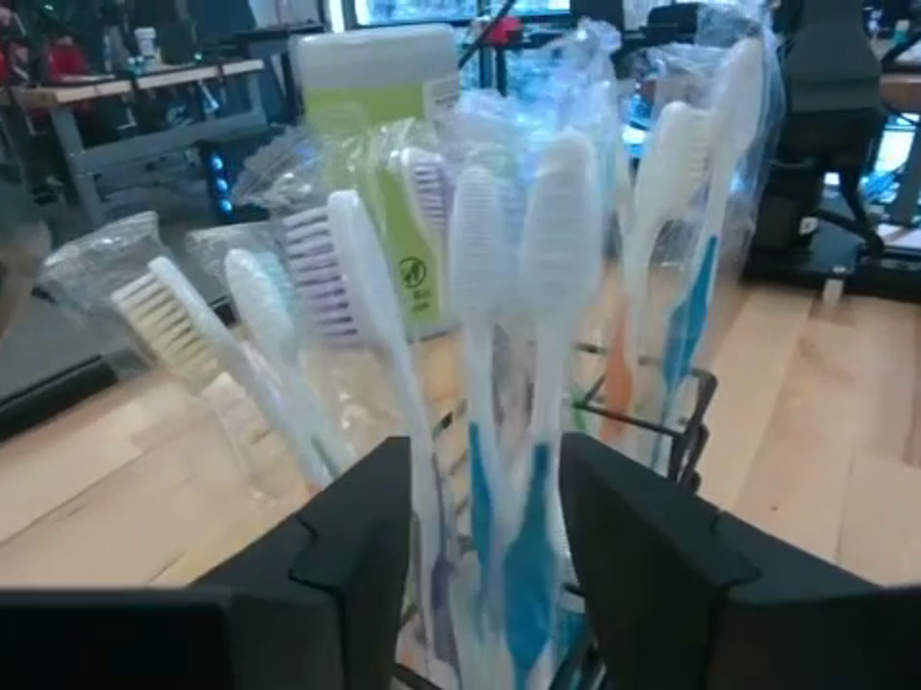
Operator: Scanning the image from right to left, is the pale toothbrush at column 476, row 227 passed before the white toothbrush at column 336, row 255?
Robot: yes
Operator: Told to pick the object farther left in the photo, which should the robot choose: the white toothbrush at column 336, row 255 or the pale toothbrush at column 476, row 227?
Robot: the white toothbrush
